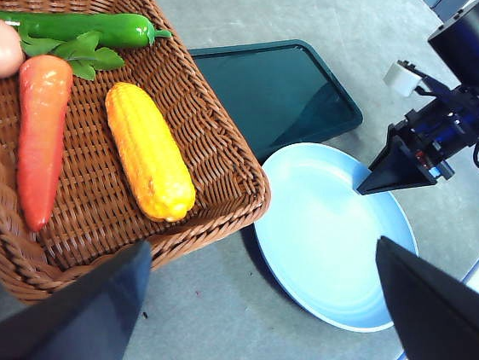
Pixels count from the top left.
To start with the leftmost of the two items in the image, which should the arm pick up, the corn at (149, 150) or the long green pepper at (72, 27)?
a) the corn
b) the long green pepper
b)
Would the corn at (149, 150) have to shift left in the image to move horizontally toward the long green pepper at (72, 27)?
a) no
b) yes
b)
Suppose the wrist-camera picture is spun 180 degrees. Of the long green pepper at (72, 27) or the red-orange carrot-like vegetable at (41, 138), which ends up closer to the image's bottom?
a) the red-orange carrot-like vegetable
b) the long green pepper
b)
